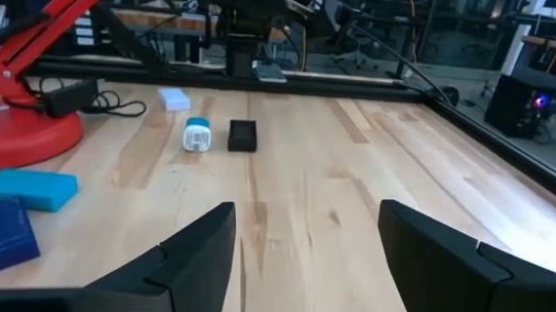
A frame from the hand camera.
Input: If I tell someone to run a cable straight from the camera to one object, which needs more cable, the teal block seen at (26, 187) or the small black cube seen at (243, 135)?
Output: the small black cube
Input: Suppose the image were accidentally flipped horizontally. Would the small black cube seen at (243, 135) then show up to the left or right of the teal block seen at (26, 187)?
Output: left
Input: To pan the camera from the small black cube seen at (243, 135) toward the teal block seen at (26, 187), which way should it not turn, left or right?
Output: right
Input: Which of the small black cube seen at (243, 135) or the teal block seen at (26, 187) would a ball rolled straight from the camera at constant speed take longer to hit, if aimed at each in turn?
Output: the small black cube
